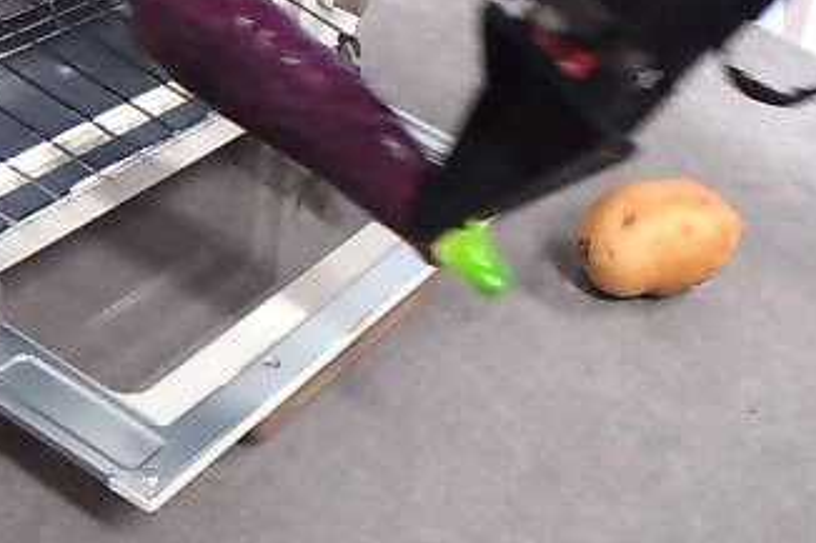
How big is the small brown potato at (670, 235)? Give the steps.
True span ~ 8.8 cm
Edges: (576, 242), (739, 231)
Apparent span = sqrt((739 - 576)**2 + (242 - 231)**2) = 163 px
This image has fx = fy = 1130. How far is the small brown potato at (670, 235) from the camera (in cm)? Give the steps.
Distance = focal length * true span / apparent span = 1130 * 8.8 / 163 = 61.0 cm
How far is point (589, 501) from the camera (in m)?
0.51
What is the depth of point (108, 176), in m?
0.52
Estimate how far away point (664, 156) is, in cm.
73.5
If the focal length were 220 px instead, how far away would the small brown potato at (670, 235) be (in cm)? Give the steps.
Distance = focal length * true span / apparent span = 220 * 8.8 / 163 = 11.9 cm
